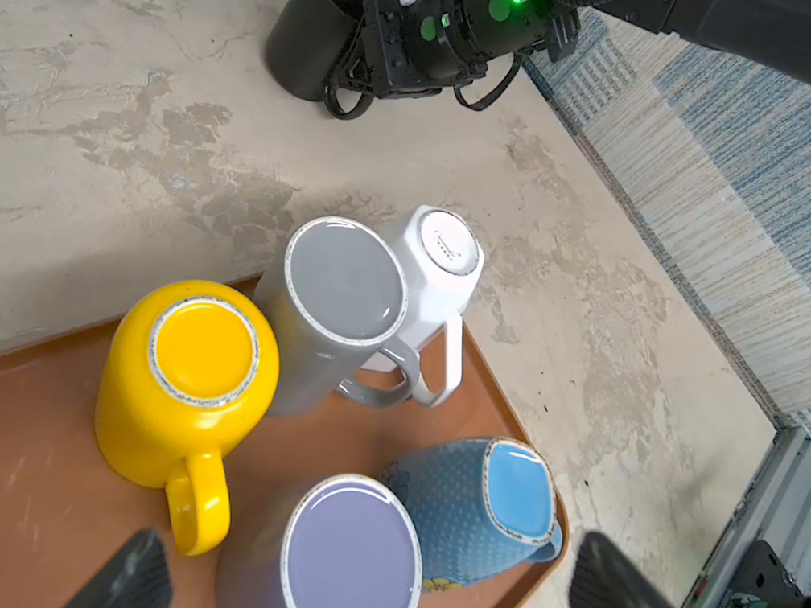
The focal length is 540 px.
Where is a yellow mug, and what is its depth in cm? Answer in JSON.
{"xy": [189, 382], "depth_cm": 24.6}
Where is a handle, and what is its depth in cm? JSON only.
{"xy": [194, 489], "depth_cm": 24.6}
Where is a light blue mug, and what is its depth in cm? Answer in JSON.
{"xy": [473, 489], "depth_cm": 28.8}
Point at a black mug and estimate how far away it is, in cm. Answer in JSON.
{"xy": [306, 40], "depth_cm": 47.7}
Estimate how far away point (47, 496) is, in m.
0.28
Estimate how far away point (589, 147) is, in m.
0.77
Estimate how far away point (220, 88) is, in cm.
47.9
